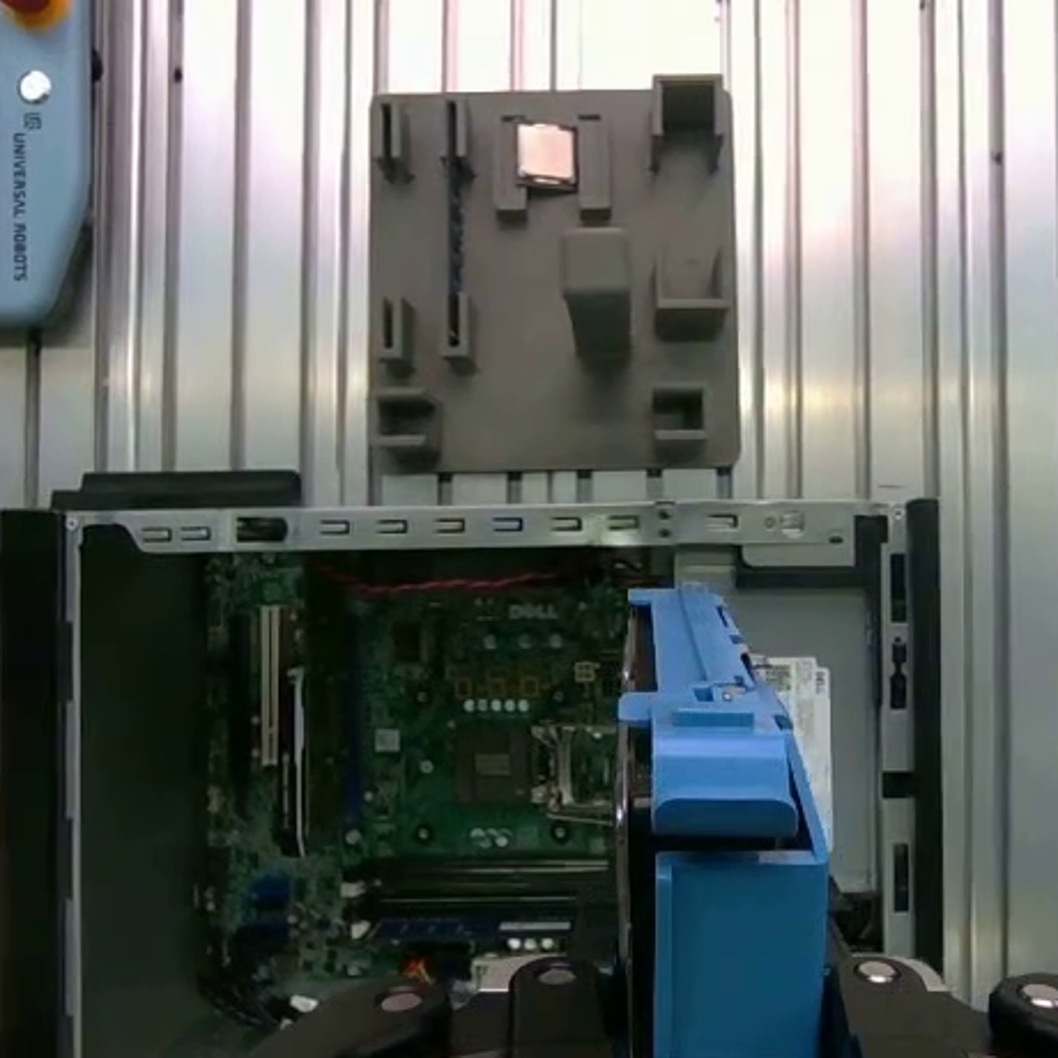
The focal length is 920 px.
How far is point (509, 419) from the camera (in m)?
0.514
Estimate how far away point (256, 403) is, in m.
0.522
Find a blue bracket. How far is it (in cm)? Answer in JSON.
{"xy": [734, 822], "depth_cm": 10.9}
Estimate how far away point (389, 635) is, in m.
0.500
